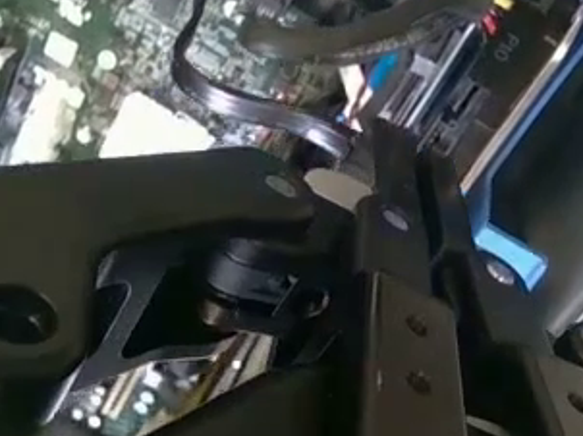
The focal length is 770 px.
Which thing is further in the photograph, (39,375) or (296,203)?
(296,203)

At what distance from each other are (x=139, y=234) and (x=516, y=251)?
0.134 m

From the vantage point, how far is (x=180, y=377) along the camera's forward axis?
16.52 inches

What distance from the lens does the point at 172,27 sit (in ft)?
1.123

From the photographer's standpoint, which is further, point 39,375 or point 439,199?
point 439,199

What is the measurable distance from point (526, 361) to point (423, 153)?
0.227 feet

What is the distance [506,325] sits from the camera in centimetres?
10.9

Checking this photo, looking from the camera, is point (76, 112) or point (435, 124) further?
point (76, 112)

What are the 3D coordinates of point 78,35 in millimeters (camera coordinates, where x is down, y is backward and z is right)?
(-83, -356, -96)

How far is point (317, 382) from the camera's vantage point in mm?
89

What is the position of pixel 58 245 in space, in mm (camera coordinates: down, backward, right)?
(3, -84, -24)

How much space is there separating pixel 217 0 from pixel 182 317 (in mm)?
248

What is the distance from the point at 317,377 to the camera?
0.090m

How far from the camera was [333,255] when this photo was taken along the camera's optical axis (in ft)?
0.373

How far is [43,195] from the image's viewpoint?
9.1 cm

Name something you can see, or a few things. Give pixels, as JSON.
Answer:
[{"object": "black disk wire", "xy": [234, 112]}]

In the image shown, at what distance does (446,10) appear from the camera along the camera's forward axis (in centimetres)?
17.5
